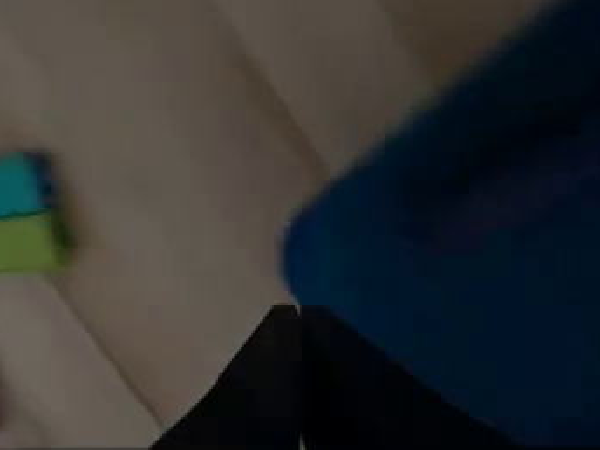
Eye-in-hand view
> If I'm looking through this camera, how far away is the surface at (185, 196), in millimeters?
Roughly 227 mm
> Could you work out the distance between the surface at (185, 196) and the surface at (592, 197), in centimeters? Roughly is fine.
Roughly 15 cm
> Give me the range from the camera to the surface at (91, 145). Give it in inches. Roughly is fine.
Roughly 9 in
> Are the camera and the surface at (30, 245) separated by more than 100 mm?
Yes
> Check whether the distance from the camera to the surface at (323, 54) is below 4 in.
No
